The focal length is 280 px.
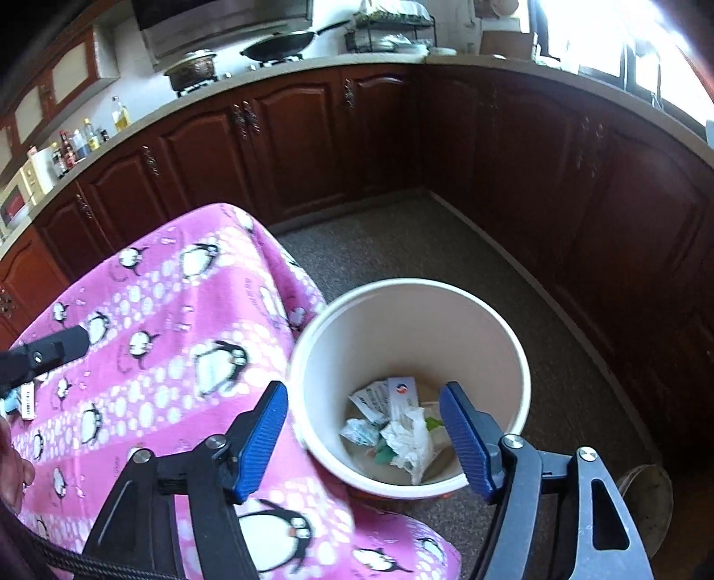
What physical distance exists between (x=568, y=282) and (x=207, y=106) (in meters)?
1.441

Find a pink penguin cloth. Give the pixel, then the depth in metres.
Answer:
(170,339), 0.227 metres

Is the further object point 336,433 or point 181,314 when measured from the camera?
point 336,433

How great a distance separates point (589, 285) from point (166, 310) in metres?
1.000

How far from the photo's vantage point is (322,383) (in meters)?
0.368

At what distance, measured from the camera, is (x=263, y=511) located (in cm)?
13.4

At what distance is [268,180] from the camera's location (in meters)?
1.043

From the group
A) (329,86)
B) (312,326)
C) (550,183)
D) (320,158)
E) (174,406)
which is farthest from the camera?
(320,158)

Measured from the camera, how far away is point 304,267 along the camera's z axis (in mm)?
1125

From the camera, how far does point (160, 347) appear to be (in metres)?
0.224

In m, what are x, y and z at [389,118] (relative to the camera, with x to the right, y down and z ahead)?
(0.133, -0.899, 1.004)

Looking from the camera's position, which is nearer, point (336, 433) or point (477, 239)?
point (336, 433)

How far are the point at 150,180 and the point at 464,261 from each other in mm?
1363

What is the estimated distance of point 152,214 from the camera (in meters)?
0.894

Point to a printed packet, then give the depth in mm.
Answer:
(393, 395), 455 mm

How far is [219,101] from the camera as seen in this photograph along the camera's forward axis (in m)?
0.699

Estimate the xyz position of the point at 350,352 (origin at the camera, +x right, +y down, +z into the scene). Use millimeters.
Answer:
(-13, 54, 413)

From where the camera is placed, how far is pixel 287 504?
141 mm

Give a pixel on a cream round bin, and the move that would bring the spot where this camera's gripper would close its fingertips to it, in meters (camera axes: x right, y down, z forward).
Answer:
(473, 321), offset (0.150, -0.030, 0.216)

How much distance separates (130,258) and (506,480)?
1.431ft
